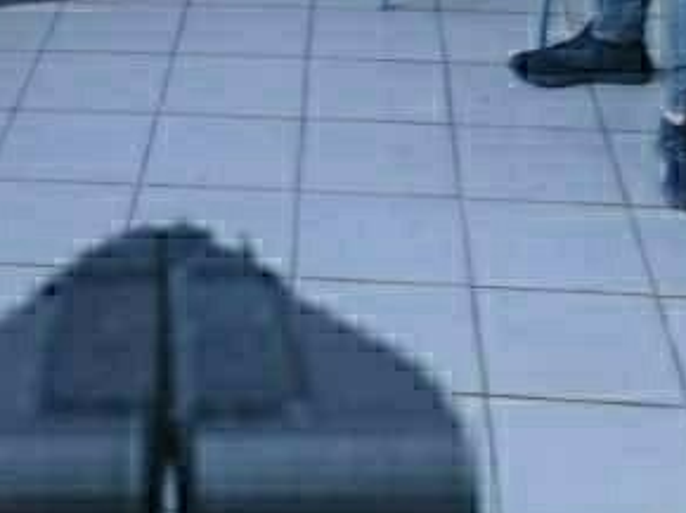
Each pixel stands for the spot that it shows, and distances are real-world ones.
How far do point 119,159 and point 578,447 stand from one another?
0.983 m

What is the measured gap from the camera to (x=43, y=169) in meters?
2.583

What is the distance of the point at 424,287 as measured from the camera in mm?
2314

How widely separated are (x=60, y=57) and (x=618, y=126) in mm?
1036

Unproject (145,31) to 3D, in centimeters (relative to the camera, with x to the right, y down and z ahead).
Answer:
(-38.7, -44.3, 305.3)

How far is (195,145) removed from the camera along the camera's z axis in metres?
2.666

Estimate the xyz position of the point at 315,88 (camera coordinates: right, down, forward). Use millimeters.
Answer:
(-50, -307, 2857)

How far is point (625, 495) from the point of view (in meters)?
1.943

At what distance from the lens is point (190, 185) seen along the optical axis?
255.0 centimetres

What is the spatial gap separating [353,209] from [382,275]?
19.6 cm

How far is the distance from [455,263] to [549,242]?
0.530 ft

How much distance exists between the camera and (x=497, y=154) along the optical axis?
2.657 meters

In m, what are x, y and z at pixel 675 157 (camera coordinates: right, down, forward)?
(0.526, -0.160, 2.559)

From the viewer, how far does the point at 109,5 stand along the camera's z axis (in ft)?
10.332

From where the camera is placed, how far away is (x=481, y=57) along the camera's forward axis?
2.977m

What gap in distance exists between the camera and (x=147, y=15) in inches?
122.79
